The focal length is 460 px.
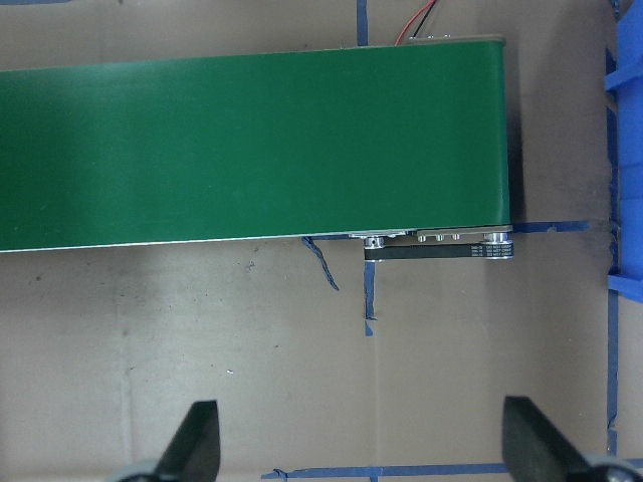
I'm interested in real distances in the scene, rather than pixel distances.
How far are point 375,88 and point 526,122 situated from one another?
0.169 metres

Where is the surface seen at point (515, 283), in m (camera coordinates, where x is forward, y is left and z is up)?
(0.457, -0.185, -0.045)

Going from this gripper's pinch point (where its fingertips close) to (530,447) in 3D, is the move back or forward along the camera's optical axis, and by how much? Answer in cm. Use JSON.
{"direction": "back", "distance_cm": 3.4}

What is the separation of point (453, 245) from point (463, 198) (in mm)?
40

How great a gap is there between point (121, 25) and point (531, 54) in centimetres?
40.0

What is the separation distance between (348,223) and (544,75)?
24.8 centimetres

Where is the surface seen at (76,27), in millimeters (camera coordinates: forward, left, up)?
(453, 246, 207)

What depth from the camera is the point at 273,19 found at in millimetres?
449

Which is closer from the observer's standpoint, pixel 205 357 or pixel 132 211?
pixel 132 211

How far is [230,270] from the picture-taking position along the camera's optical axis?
1.516 feet

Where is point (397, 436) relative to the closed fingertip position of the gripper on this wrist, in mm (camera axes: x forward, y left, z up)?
(307, -59, -140)

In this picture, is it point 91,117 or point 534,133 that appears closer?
point 91,117

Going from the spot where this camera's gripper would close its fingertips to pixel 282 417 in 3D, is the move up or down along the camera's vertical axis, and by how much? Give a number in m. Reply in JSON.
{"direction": "down", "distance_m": 0.121}

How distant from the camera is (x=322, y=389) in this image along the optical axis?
1.528 ft

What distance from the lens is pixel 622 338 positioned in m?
0.458

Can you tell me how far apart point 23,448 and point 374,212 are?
43.5 centimetres

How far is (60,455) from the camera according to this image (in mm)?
475

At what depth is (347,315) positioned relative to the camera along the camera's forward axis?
46.2 centimetres

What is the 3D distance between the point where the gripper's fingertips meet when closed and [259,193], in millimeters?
256

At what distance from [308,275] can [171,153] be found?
0.172 m

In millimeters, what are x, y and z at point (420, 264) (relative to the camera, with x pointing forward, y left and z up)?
(458, -91, -26)

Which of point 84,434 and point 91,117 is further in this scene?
point 84,434

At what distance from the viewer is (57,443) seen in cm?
47.4

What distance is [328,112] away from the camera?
0.382 metres

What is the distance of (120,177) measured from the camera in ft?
1.276
